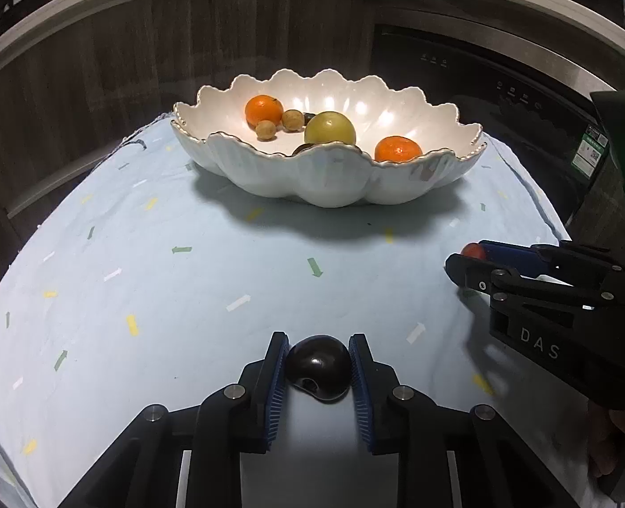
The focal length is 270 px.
Measured from the camera, the point at x=143, y=215 is 193mm away.
Measured from the camera, the dark plum at x=319, y=373 is 99mm away.
Measured from the camera, the point at x=296, y=430 is 98mm away.
Measured from the camera, the point at x=322, y=495 is 78mm away.
Measured from the camera, the point at x=117, y=212 is 196mm away.
Measured from the camera, the point at x=230, y=430 is 60mm away.
